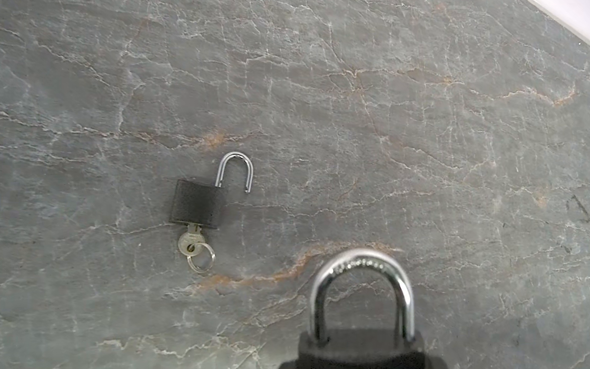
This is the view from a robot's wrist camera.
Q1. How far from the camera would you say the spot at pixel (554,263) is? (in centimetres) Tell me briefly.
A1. The spot at pixel (554,263) has a depth from the camera of 37.8 centimeters.

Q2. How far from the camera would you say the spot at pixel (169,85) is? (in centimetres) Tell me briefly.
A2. The spot at pixel (169,85) has a depth from the camera of 29.3 centimeters.

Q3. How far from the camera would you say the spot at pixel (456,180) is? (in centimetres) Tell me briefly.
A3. The spot at pixel (456,180) has a depth from the camera of 36.0 centimeters.

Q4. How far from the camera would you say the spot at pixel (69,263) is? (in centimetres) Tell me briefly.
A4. The spot at pixel (69,263) has a depth from the camera of 24.8 centimeters.

